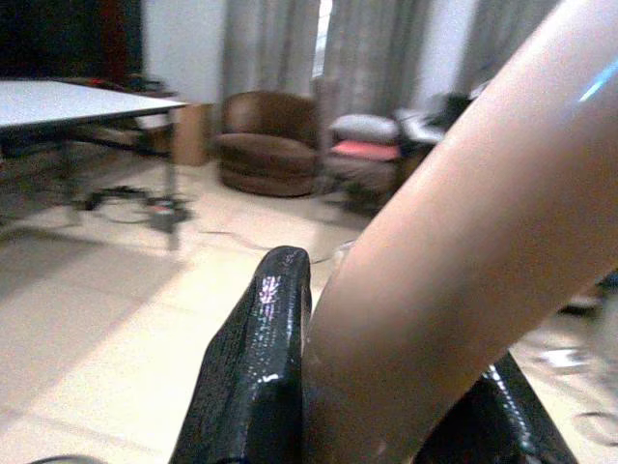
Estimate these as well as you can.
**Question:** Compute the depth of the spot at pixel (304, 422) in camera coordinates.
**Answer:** About 61 mm

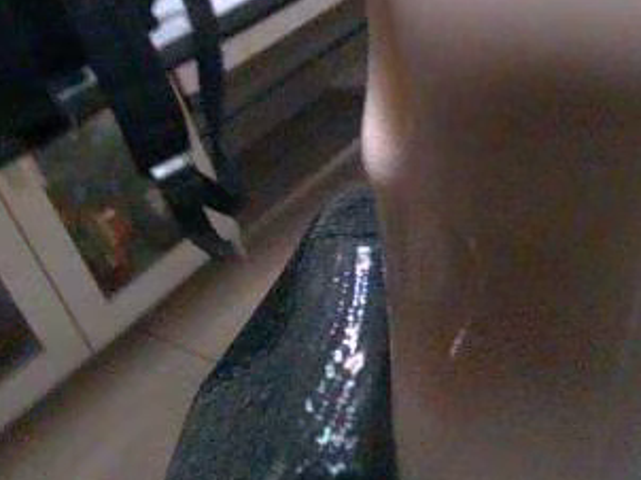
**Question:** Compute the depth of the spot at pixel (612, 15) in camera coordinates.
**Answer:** About 47 mm

